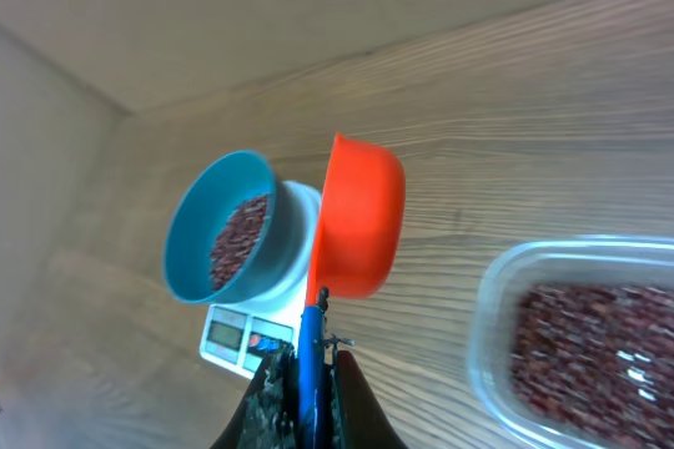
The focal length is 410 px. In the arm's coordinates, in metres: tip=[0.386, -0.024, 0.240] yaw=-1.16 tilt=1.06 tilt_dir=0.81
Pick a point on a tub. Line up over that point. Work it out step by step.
Tub: pixel (488, 326)
Going straight down, the gripper lands at: (502, 415)
Error right in the image ≈ 0.000 m
Error up in the image ≈ 0.051 m
Image right, in the arm's axes = (cos(yaw), sin(yaw)) = (cos(-1.16), sin(-1.16)) = (0.399, -0.917)
Image up, in the arm's axes = (-sin(yaw), cos(yaw)) = (0.917, 0.399)
Move = error right × image right + error up × image up = 0.000 × (0.399, -0.917) + 0.051 × (0.917, 0.399) = (0.047, 0.020) m
Target = tip + move = (0.386, -0.024) + (0.047, 0.020) = (0.433, -0.004) m
Distance to move = √(0.047² + 0.020²) = 0.051 m
Already lined up (within 0.02 m)? 0.051 ≥ 0.02, so no
